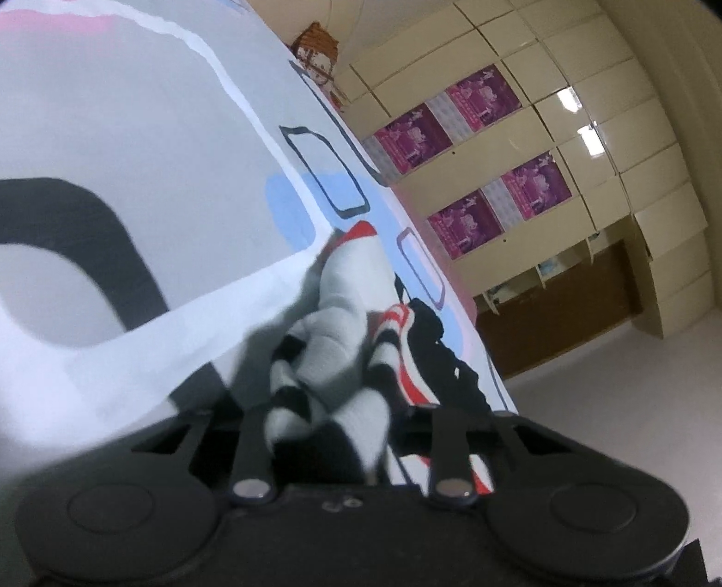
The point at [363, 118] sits 229 cm from the camera.
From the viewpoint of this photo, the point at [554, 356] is 309 cm away.
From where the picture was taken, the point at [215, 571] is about 4 cm away.
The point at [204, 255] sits 13 cm from the camera.
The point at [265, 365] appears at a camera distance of 13 cm.
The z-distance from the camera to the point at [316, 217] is 24 cm.
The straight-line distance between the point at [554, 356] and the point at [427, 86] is 277 cm.
